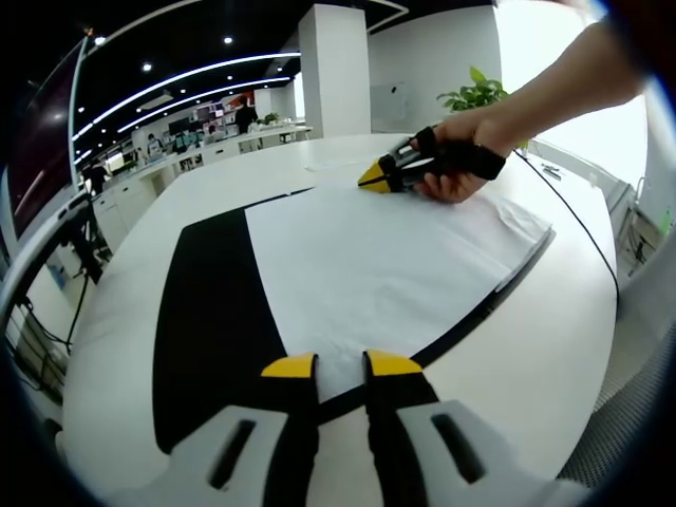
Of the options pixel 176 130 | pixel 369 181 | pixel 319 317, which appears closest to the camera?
pixel 319 317

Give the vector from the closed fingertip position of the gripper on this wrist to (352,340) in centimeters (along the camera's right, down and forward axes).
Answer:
(0.4, -0.4, 1.6)

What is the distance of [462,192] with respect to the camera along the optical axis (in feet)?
0.73

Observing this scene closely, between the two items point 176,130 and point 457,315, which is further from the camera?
point 176,130

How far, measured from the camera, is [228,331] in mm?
141

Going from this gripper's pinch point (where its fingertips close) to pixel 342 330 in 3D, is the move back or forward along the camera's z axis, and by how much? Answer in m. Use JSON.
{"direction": "forward", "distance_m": 0.023}

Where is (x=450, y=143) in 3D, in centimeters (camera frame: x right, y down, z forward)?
(12.9, -12.9, 21.5)

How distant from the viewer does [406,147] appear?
25.7cm

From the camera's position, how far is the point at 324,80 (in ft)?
6.97

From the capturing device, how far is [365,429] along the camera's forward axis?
0.288ft

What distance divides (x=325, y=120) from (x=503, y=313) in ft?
9.47

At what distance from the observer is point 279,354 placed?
12.7 cm

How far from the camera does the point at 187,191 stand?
18.73 inches

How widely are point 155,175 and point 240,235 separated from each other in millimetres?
2870

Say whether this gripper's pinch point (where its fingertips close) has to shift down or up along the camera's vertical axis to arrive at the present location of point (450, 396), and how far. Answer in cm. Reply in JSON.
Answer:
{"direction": "down", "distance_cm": 2.3}

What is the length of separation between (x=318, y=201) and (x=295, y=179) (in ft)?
0.50

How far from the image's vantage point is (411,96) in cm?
246.0

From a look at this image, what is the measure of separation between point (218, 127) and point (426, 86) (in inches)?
152.10

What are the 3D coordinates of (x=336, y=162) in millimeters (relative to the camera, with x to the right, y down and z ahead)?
(-10, -223, 515)

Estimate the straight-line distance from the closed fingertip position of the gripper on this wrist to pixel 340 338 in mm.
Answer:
19

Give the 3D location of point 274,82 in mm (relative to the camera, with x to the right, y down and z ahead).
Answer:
(-1978, -5084, 4995)

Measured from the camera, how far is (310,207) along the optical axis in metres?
0.29

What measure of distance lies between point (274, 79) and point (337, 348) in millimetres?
7327

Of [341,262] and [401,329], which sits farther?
[341,262]

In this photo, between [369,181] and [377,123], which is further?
[377,123]

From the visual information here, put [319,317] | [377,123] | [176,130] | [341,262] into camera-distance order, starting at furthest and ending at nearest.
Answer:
1. [176,130]
2. [377,123]
3. [341,262]
4. [319,317]

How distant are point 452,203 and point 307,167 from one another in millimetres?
355
